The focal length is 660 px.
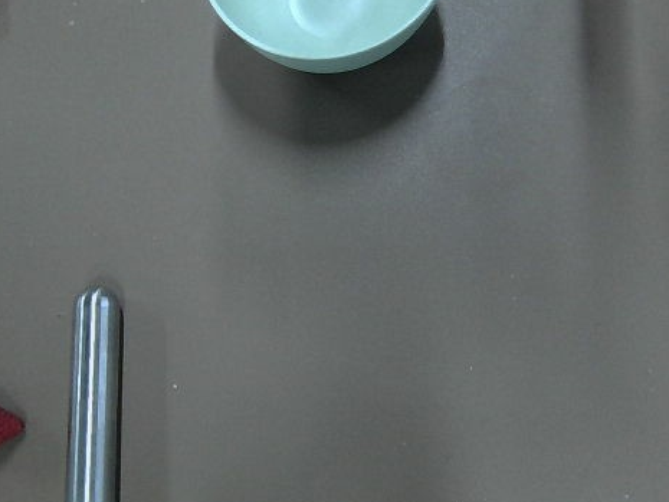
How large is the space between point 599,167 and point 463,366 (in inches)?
5.14

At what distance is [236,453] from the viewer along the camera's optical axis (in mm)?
355

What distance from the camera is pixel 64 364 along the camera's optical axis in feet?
1.233

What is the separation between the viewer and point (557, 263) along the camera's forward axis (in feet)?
1.162

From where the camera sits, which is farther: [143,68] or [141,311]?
[143,68]

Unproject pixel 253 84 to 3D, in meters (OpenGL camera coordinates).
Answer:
(-0.047, 0.098, -0.395)

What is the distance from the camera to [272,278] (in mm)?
371

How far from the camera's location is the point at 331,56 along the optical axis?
13.14 inches

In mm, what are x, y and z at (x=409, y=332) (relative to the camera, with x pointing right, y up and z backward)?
(40, -44, -357)

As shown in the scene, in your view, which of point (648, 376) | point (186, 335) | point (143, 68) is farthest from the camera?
point (143, 68)

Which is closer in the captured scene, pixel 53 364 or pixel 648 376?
pixel 648 376

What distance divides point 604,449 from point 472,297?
0.101 metres

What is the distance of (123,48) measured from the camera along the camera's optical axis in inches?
16.13

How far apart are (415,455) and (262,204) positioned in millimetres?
161

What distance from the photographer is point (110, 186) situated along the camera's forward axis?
1.291ft

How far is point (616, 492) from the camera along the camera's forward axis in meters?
0.329

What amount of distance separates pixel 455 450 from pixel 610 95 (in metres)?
0.211

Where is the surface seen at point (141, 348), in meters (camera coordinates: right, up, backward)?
(-0.108, -0.055, -0.372)

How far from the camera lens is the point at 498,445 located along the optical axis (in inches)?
13.40

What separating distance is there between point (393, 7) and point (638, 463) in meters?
0.277

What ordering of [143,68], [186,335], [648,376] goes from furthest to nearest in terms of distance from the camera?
1. [143,68]
2. [186,335]
3. [648,376]

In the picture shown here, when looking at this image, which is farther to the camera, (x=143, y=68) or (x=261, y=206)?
(x=143, y=68)

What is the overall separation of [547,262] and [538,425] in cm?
8.5
